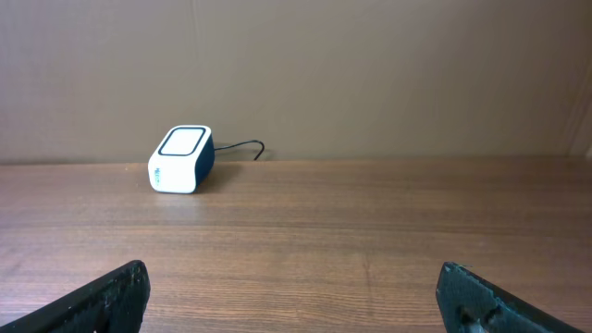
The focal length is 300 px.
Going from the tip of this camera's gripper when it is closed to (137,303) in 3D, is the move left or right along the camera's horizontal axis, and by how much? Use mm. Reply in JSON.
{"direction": "left", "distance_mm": 46}

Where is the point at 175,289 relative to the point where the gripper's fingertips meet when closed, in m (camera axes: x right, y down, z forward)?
(-0.131, 0.104, 0.238)

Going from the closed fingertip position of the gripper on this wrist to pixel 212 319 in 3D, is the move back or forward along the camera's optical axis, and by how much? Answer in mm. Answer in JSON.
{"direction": "forward", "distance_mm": 201}

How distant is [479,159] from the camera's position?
602mm

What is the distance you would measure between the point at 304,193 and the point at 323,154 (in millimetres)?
159

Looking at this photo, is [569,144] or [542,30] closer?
[542,30]

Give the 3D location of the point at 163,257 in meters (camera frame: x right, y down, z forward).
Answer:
(-0.166, 0.118, 0.381)

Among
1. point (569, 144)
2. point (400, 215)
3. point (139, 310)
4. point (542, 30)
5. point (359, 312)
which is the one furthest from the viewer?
point (569, 144)

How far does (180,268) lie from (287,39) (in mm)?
422

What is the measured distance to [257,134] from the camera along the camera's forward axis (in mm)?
636

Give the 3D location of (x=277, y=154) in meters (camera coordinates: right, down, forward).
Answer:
(-0.035, -0.025, 0.653)

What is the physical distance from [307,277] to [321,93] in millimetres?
367

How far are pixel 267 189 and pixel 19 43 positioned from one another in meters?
0.571

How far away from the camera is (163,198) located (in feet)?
1.706

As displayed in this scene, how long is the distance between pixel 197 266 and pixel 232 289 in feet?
0.206

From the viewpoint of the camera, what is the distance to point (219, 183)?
1.839ft

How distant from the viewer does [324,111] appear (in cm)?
60.4

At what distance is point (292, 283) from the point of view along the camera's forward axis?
0.333m

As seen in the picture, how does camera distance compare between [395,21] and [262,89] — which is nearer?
[395,21]

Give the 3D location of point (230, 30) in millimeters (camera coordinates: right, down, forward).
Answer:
(-115, -248, 550)

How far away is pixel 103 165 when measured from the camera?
0.667 m

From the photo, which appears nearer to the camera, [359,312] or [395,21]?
[359,312]

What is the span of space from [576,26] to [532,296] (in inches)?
19.24

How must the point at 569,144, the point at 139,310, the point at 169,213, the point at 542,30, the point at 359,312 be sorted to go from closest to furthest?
the point at 139,310, the point at 359,312, the point at 169,213, the point at 542,30, the point at 569,144

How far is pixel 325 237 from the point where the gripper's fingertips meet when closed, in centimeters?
31.9

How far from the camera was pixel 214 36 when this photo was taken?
1.826 ft

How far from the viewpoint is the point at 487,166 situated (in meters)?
0.570
